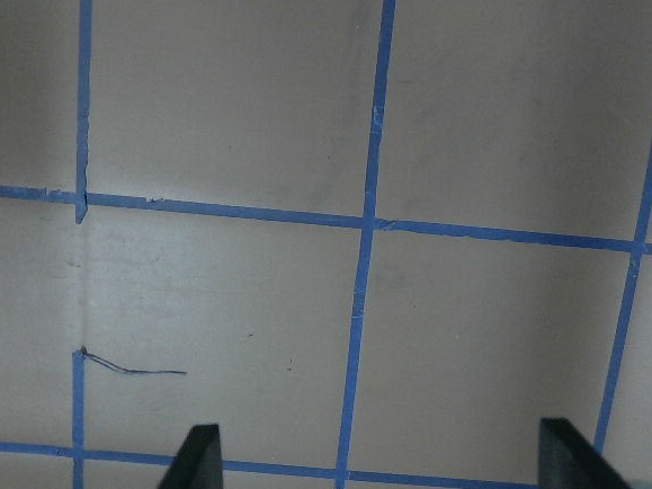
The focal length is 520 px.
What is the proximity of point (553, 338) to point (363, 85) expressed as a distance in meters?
0.28

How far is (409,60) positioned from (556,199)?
0.17 meters

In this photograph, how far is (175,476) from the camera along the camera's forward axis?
11.8 centimetres

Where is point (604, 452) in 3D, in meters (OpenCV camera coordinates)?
(0.263, 0.197, 0.487)

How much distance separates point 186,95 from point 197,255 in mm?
134

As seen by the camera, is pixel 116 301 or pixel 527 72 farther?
pixel 116 301

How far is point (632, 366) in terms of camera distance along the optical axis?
472 mm

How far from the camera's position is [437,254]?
0.46m

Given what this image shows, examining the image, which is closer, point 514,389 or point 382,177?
point 382,177

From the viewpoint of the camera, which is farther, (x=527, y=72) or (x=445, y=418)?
(x=445, y=418)

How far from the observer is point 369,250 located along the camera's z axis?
1.493 ft

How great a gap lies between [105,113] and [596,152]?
41.2 cm

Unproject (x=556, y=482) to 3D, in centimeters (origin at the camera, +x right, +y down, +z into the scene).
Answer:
(5.9, 6.1, 13.2)

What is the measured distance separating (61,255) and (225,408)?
19.9 cm

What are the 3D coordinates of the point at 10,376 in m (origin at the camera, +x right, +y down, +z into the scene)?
(-0.286, 0.120, 0.479)

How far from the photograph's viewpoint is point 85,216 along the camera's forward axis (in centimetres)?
45.2

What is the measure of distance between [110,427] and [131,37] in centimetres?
34.5

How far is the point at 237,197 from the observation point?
1.469 ft

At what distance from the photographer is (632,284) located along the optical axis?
458 mm

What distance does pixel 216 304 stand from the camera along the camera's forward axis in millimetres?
465

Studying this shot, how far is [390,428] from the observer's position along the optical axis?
48.5cm
